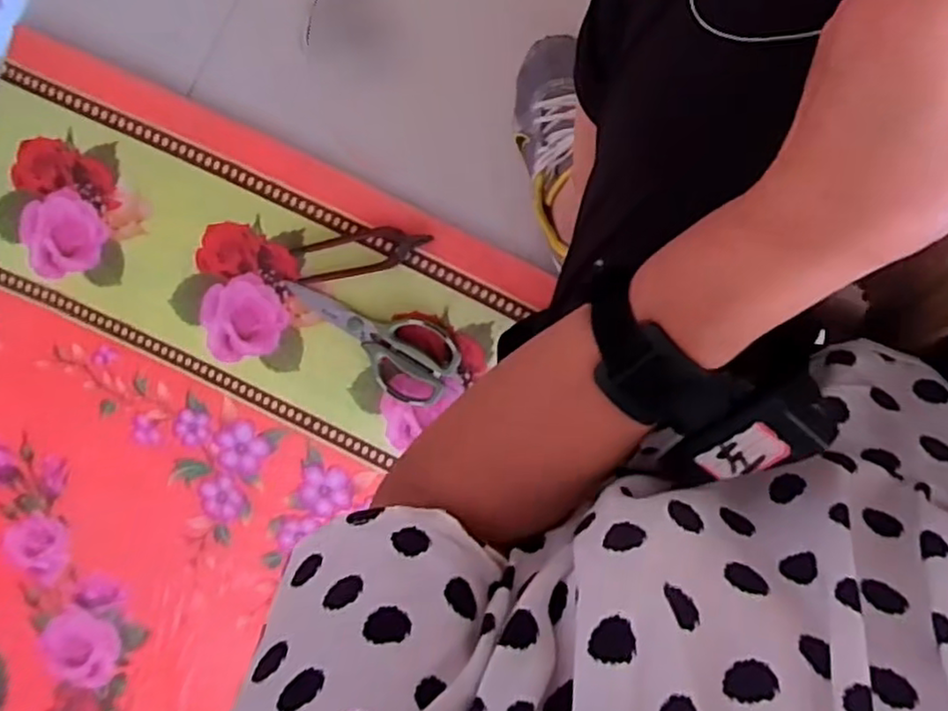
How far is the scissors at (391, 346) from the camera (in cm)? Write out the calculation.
Edges: (301, 279), (423, 407)
Actual size parallel to the image plane ≈ 20.1 cm
Size in the image = √((423 − 301)² + (407 − 279)²) = 177 px
Focal length ≈ 690 px
Distance = focal length × actual size / size in the image = 690 × 20.1 / 177 = 78.4 cm
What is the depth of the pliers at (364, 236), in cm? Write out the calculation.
Edges: (295, 281), (433, 237)
Actual size parallel to the image plane ≈ 16.3 cm
Size in the image = √((433 − 295)² + (281 − 237)²) = 145 px
Distance = focal length × actual size / size in the image = 690 × 16.3 / 145 = 77.6 cm
